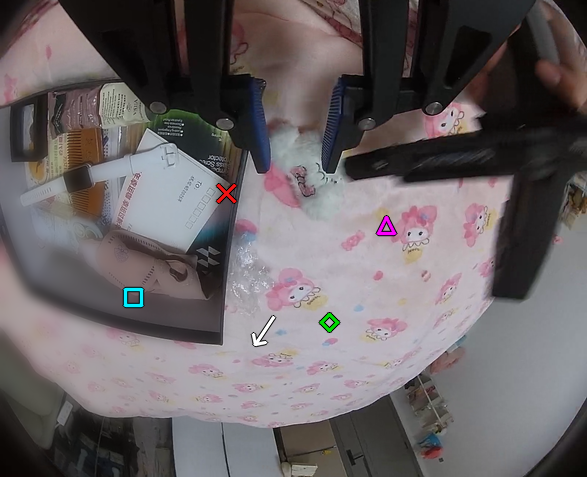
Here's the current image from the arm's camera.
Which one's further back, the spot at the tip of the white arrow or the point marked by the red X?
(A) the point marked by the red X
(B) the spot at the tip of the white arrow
B
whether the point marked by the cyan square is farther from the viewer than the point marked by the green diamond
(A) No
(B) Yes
A
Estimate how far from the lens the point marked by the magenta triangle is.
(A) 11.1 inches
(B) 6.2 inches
A
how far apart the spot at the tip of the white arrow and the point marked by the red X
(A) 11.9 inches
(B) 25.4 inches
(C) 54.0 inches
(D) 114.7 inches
A
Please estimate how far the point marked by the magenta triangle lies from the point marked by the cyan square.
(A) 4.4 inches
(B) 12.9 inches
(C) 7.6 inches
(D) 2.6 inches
B
